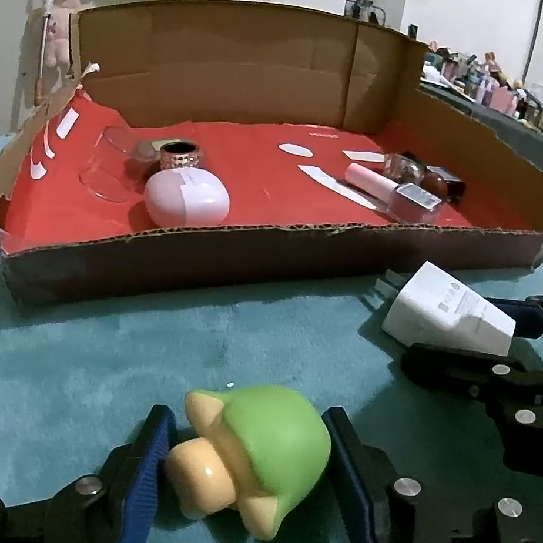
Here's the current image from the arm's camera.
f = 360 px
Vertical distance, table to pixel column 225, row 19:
11 centimetres
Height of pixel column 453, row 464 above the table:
0 centimetres
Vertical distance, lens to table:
12 centimetres
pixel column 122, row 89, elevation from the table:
4 centimetres
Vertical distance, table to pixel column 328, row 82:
5 centimetres
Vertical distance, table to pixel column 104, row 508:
3 centimetres
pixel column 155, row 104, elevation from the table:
2 centimetres
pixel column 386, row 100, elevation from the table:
4 centimetres
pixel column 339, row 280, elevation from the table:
0 centimetres
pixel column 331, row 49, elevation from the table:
9 centimetres
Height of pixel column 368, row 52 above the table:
10 centimetres
